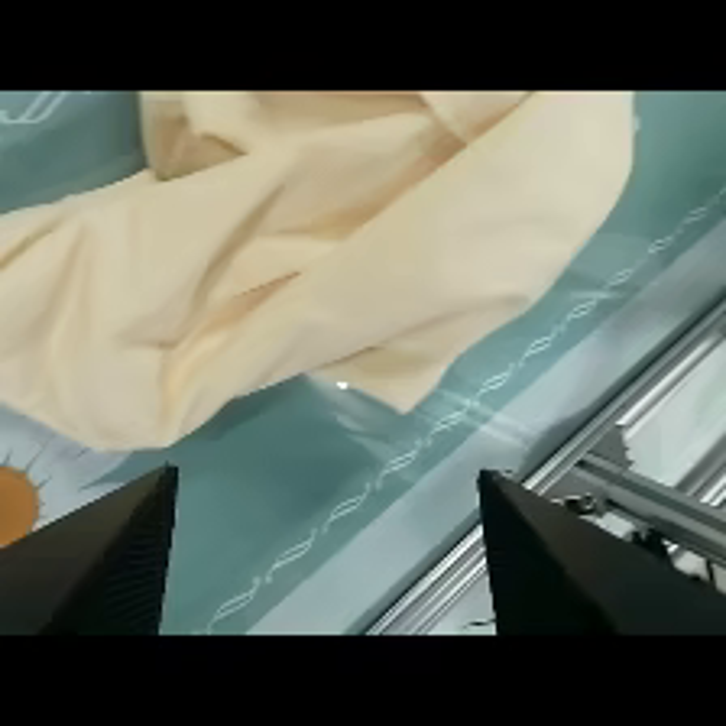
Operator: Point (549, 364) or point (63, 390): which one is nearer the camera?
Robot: point (63, 390)
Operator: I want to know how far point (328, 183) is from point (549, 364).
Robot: approximately 18.9 centimeters
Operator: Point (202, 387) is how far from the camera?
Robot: approximately 29.8 centimeters
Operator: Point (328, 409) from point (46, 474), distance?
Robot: approximately 12.7 centimeters
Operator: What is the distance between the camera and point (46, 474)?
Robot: approximately 29.1 centimeters
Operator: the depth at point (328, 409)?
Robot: approximately 35.9 centimeters
